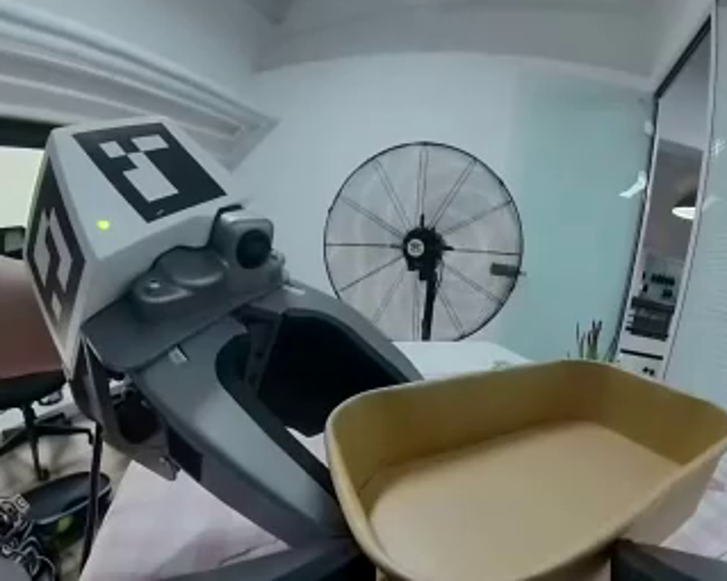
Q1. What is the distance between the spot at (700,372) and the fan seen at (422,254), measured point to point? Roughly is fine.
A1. About 1.1 m.

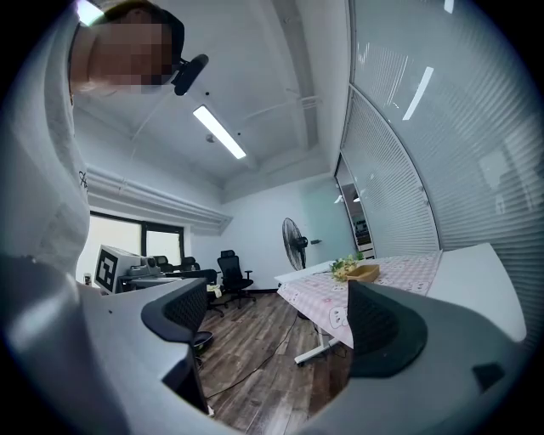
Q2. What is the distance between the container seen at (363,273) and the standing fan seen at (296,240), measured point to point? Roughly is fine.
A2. About 1.2 m.

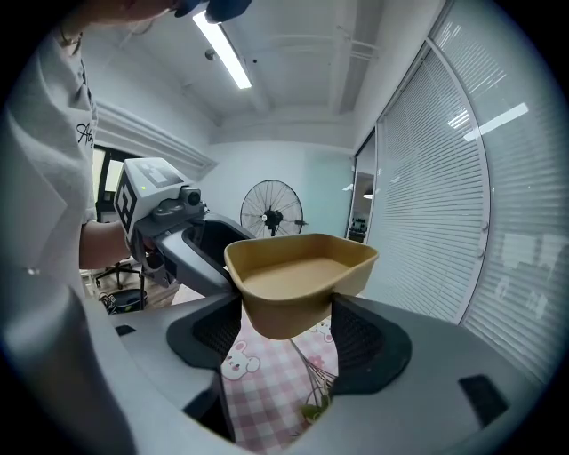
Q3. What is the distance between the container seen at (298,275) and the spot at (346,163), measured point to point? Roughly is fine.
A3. About 2.6 m.

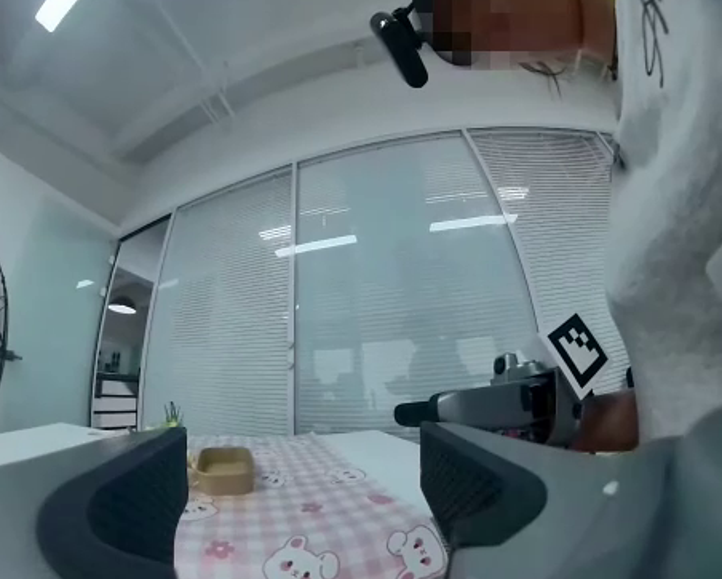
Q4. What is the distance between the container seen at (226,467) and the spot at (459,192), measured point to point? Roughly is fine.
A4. About 1.5 m.

